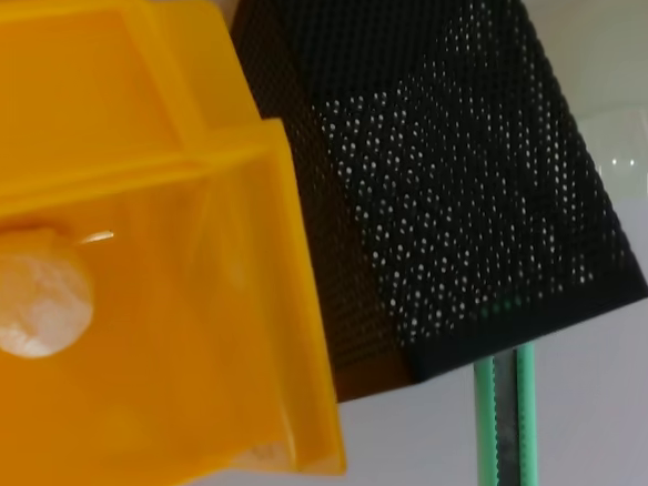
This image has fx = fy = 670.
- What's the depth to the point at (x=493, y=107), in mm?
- 180 millimetres
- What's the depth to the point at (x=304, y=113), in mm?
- 169 millimetres
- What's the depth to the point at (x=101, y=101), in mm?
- 124 millimetres
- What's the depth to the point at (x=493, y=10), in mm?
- 190 millimetres
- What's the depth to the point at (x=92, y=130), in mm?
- 122 millimetres
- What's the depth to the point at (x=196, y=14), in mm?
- 138 millimetres
